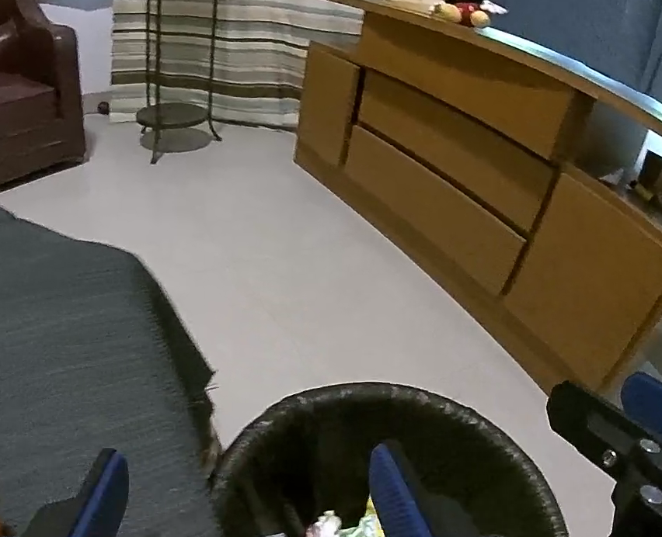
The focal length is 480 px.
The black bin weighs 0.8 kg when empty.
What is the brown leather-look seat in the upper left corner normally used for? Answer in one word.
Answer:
Sitting
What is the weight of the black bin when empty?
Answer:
It weighs 0.8 kg.
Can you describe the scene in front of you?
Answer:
You are looking into a room with a pale floor, a long wooden cabinet on the right and a striped curtain at the back. A brown armchair or sofa and a dark metal stand are in the far left part of the room. Close to you are a dark cloth-covered surface and a black bin with some colourful items inside.
Compared to the black bin near 397,407, how much farther from the lens is the spot at 576,76 in inches? Digits only.
Answer:
15.6
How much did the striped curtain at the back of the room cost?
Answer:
I can't tell the curtain's price from this photo.
What's the range from the camera to the spot at 644,344 in inches? Digits only.
Answer:
30.2
How far does the camera sit from the spot at 572,304 in inches? Digits only.
Answer:
34.5
